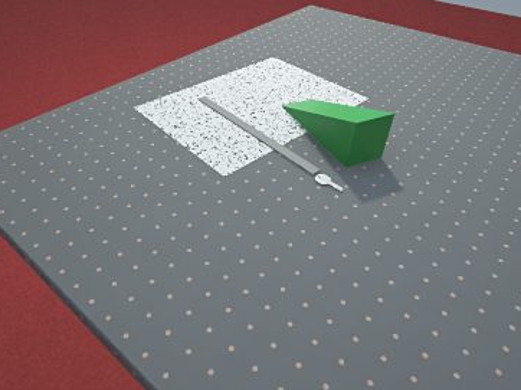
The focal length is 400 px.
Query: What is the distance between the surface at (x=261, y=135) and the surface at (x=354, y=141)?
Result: ~15.6 cm
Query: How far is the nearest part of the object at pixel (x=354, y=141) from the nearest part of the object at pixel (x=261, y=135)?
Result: ~4.1 cm
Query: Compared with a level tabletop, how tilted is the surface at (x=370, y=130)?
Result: ~90°
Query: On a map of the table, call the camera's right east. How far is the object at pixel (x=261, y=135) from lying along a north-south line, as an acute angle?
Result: ~46°
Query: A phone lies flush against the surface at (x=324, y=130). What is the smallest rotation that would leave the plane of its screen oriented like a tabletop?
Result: ~90°
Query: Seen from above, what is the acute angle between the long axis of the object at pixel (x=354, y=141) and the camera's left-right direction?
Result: ~64°
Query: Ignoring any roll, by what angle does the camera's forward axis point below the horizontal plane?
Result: ~42°
